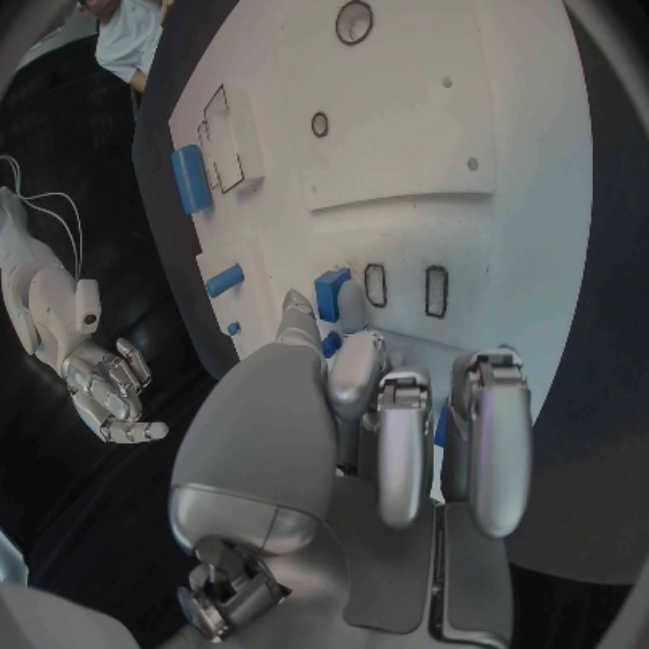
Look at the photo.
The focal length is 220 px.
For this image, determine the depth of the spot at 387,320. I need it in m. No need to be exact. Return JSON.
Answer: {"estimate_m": 0.14}
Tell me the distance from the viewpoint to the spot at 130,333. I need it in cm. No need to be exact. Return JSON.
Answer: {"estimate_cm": 76}
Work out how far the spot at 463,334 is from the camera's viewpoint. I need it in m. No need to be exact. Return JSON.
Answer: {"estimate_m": 0.11}
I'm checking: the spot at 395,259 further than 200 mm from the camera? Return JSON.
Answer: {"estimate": false}
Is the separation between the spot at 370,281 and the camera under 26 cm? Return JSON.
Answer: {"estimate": true}
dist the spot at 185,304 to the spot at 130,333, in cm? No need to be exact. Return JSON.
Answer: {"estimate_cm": 64}
